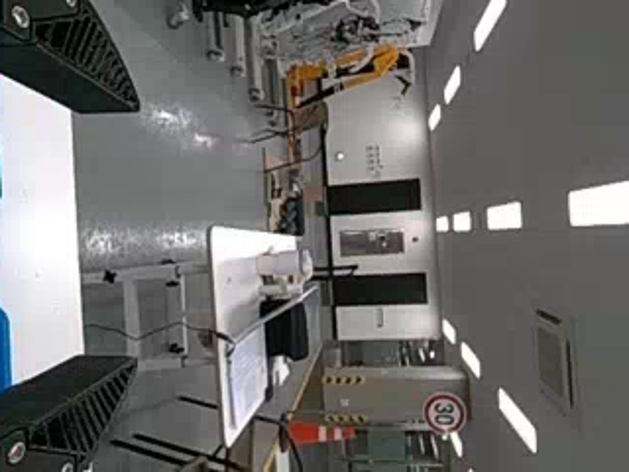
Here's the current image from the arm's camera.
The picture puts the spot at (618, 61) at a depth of two hundred eighty centimetres.
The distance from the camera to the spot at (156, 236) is two hundred twenty-five centimetres.
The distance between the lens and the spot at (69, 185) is forty-nine centimetres.
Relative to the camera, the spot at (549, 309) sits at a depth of four hundred six centimetres.
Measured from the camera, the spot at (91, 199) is one hundred seventy-one centimetres away.
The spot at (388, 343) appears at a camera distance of nine hundred one centimetres.
